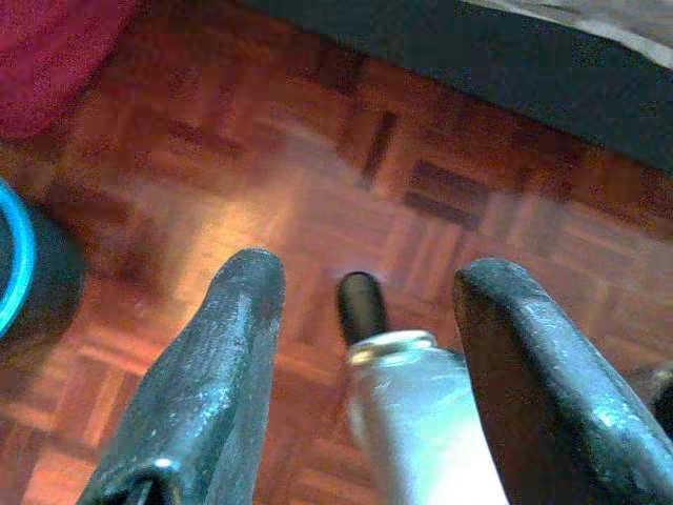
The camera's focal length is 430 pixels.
which nearer the parquet floor at column 315, row 159 or the spot at pixel column 21, row 219 ... spot at pixel column 21, row 219
depth of the spot at pixel column 348, row 317 (m) ... 0.641
more distant: the spot at pixel column 16, row 321 or the spot at pixel column 58, row 428 ... spot at pixel column 58, row 428
greater camera distance (the spot at pixel column 654, row 29, the spot at pixel column 107, row 55) ... spot at pixel column 107, row 55
